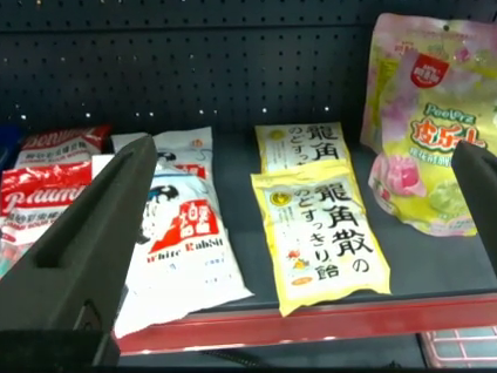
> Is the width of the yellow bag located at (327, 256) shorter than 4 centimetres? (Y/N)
N.
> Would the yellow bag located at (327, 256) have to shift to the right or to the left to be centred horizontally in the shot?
Left.
